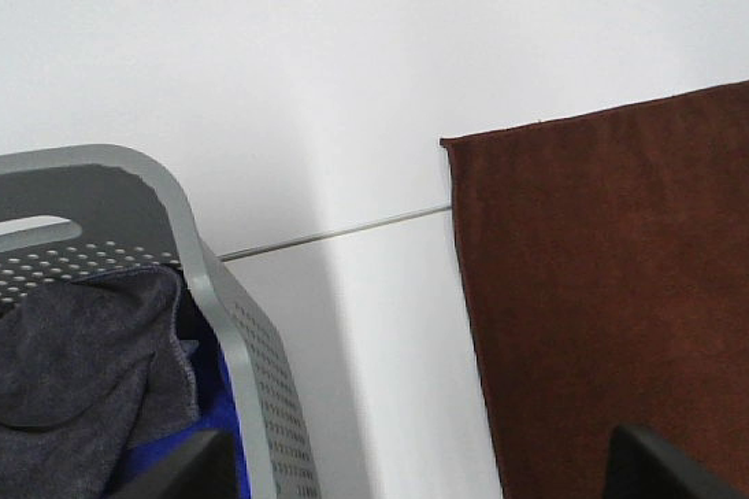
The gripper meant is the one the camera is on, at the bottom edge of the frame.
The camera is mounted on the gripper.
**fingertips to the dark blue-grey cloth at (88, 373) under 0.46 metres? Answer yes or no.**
yes

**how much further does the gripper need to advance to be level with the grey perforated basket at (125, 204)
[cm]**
approximately 21.9 centimetres

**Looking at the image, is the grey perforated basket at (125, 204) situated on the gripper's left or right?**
left

